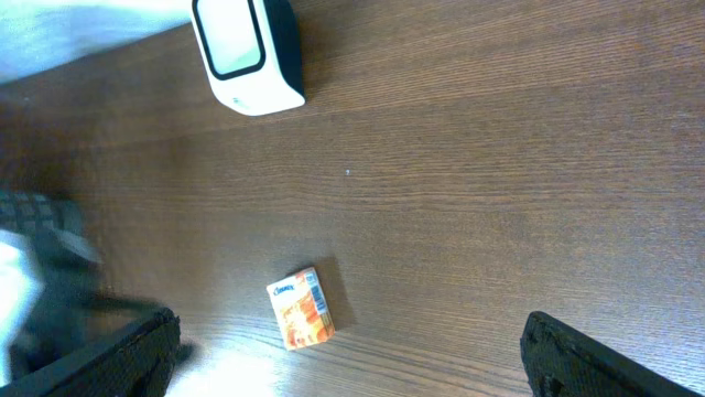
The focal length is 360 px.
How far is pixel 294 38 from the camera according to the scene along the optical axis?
0.38 meters

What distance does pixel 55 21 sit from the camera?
0.49m

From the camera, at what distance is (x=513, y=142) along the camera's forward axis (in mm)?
309

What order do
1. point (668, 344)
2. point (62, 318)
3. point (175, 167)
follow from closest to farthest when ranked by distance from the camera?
1. point (62, 318)
2. point (668, 344)
3. point (175, 167)

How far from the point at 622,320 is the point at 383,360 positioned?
0.21 metres

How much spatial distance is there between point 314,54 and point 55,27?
1.329ft

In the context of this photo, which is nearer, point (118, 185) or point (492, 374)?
point (492, 374)

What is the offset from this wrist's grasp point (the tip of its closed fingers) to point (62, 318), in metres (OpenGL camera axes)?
(-0.163, -0.034, -0.107)

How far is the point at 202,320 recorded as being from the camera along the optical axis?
478 millimetres

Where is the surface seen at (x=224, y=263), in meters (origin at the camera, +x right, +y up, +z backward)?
(-0.161, -0.084, -0.459)

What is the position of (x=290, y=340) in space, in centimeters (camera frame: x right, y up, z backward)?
(-6.3, -15.1, -37.9)

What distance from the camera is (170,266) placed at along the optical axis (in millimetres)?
504

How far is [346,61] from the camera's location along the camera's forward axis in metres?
0.38

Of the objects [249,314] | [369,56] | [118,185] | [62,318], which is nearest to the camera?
[62,318]

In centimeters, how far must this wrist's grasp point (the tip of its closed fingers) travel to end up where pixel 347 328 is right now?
30.6

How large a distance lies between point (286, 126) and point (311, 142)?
0.128 ft

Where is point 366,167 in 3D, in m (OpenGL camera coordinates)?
(0.018, 0.031, -0.370)

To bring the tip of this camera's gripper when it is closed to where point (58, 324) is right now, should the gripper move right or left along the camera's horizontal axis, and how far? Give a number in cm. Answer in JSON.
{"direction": "left", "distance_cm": 16.4}

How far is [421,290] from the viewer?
34.6cm

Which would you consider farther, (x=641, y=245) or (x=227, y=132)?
(x=227, y=132)

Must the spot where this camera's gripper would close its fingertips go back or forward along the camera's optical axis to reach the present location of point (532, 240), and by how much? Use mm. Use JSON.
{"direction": "forward", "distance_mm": 209}

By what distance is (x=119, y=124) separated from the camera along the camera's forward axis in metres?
0.55

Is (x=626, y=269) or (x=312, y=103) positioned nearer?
(x=626, y=269)

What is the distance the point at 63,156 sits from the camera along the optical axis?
62.4 centimetres

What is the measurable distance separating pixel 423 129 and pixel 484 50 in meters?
0.09

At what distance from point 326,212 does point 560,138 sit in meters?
0.23

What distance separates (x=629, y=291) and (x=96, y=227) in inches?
27.77
